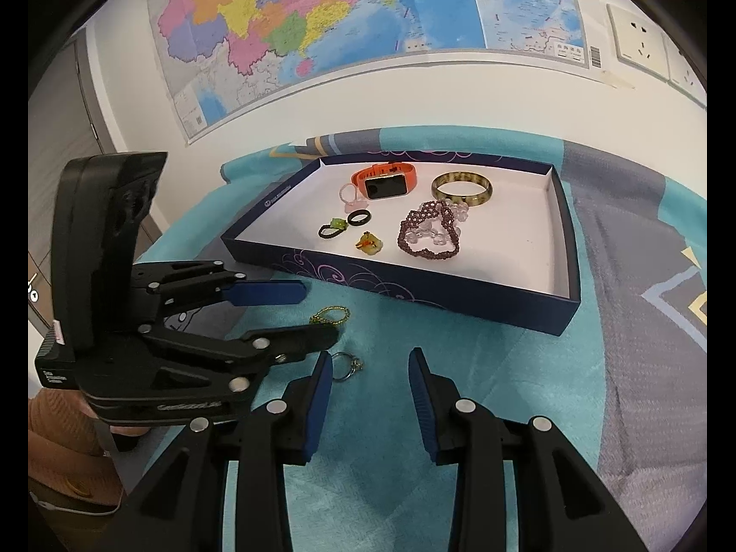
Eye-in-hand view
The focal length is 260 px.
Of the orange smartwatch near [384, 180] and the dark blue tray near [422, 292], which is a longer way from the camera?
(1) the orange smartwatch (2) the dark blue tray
(1)
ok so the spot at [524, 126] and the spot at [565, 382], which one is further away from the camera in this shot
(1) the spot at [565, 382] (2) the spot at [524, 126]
(2)
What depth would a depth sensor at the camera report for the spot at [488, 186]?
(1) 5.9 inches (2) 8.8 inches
(2)
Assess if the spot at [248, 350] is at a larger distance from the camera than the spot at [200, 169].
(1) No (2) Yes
(1)
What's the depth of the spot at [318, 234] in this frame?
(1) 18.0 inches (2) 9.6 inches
(2)
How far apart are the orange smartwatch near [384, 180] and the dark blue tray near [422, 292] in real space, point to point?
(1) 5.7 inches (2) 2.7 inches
(1)
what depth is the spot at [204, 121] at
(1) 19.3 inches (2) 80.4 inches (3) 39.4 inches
(1)
